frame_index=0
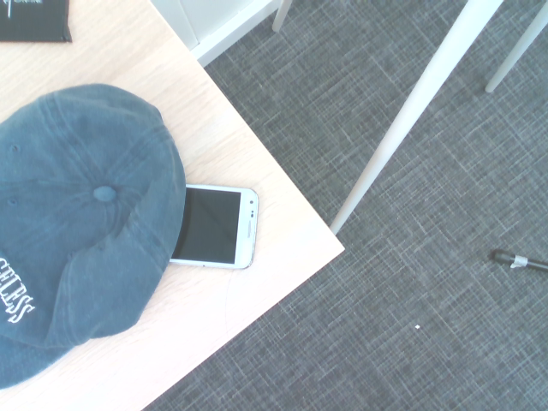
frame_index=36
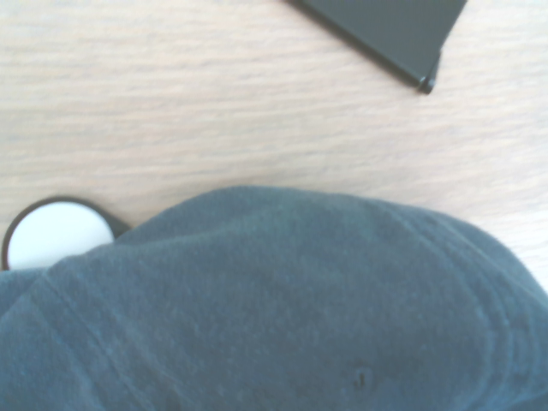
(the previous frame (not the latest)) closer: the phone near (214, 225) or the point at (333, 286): phone near (214, 225)
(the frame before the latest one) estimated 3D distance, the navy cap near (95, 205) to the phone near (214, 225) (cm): 9.4
